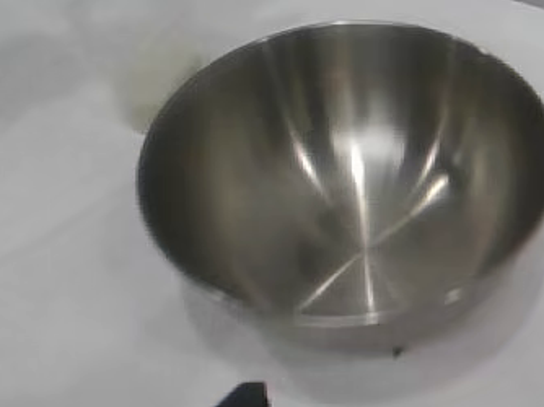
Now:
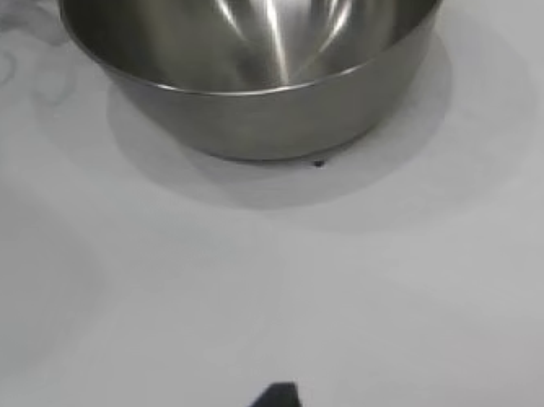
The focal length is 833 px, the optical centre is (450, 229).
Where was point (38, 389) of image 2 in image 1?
out of view
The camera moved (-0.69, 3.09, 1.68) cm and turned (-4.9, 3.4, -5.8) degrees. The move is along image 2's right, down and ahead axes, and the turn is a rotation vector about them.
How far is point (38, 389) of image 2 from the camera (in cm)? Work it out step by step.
Match in image 1: out of view, so can't triangulate
Estimated depth ≈ 37.8 cm
